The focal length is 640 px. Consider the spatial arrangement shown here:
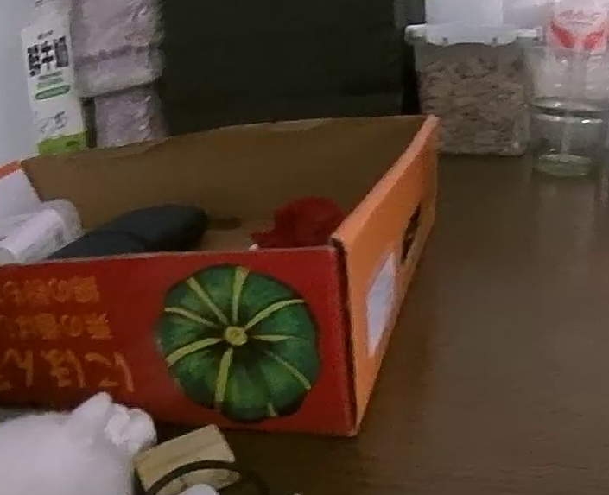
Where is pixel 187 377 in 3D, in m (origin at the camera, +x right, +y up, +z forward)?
(-0.043, -0.044, 0.224)

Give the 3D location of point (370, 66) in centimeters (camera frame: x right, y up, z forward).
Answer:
(5.4, 17.1, 58.7)

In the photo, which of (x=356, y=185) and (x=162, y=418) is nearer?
(x=162, y=418)

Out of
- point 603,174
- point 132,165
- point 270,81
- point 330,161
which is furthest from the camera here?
point 270,81

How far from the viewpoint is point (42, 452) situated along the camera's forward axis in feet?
0.54

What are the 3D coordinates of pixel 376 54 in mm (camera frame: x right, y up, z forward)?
(58, 181, 581)

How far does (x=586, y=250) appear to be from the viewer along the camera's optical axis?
0.36 m

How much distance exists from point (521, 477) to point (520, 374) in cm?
6.3

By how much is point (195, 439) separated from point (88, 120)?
25.56 inches

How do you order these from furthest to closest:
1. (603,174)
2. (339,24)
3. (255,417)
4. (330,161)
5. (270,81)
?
1. (270,81)
2. (339,24)
3. (603,174)
4. (330,161)
5. (255,417)

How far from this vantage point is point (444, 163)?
0.57 metres

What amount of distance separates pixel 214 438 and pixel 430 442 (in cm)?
7.5

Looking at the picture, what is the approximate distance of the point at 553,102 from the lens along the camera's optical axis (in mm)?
544

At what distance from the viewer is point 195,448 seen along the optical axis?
0.672 feet

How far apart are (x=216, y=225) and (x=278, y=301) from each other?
265 mm

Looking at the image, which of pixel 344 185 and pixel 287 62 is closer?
pixel 344 185

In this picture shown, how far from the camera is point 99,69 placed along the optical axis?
68.9 cm

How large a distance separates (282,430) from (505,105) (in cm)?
43.3

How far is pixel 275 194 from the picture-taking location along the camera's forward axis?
438 mm

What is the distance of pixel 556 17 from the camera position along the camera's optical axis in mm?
562

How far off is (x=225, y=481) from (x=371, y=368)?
71mm

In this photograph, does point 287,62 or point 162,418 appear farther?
point 287,62

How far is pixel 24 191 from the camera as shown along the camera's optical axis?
0.49 metres
